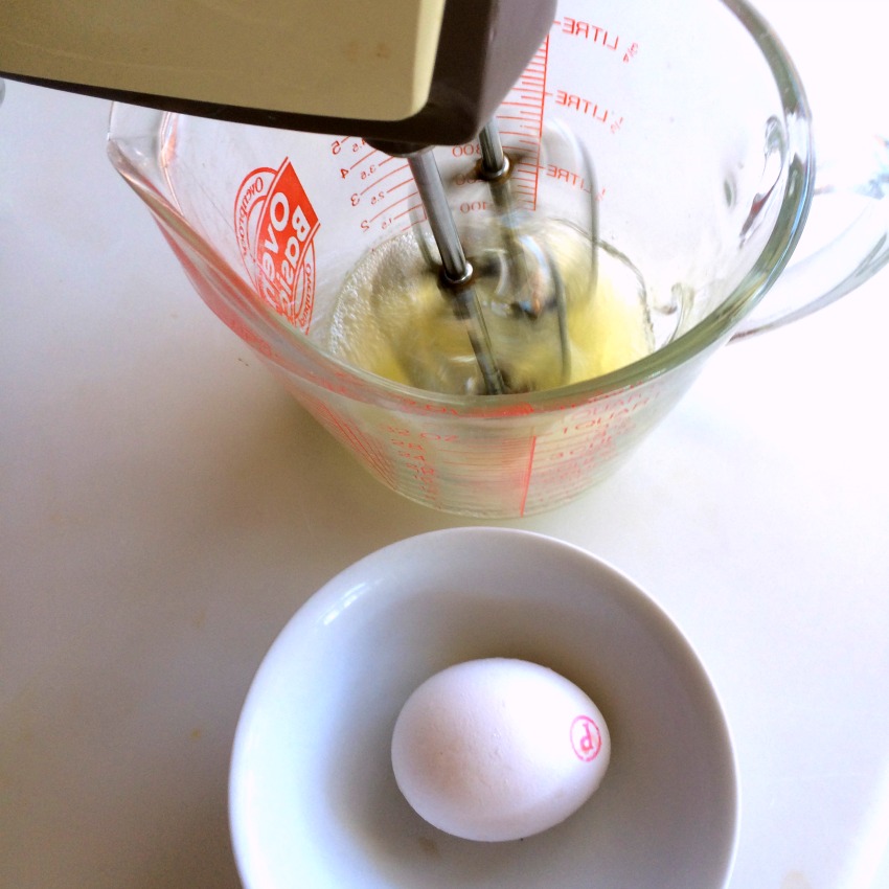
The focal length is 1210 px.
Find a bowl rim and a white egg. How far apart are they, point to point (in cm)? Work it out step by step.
Bowl rim: at (454, 539), depth ≈ 32.9 cm
White egg: at (499, 750), depth ≈ 31.1 cm
Difference across the image ≈ 5.4 cm
Depth difference = 32.9 - 31.1 = 1.8 cm
Distance = √(difference across the image² + depth difference²) = √(5.4² + 1.8²) = 5.7 cm
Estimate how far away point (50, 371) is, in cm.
41.6
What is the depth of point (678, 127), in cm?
35.9
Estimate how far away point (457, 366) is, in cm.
37.3
